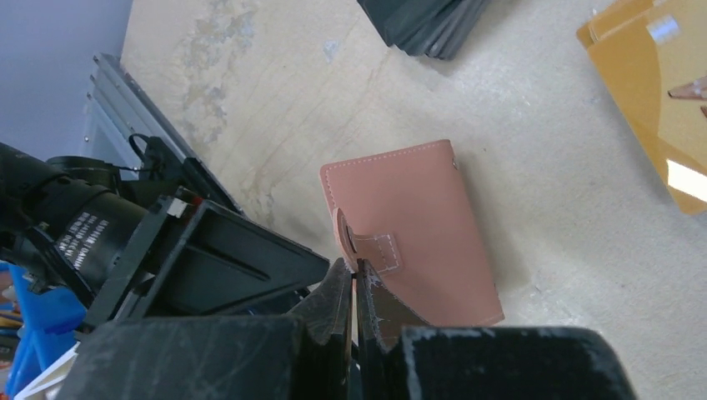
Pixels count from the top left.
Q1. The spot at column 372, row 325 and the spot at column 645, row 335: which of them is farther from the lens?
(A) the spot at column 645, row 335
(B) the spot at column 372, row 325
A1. A

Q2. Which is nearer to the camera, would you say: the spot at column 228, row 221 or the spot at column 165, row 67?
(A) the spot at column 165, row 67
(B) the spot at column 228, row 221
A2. B

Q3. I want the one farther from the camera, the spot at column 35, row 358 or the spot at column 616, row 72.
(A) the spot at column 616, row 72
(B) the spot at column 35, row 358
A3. B

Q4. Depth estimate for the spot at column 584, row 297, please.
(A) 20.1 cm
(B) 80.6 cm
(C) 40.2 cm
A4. A

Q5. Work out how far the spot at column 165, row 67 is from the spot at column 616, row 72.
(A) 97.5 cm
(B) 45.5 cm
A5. B

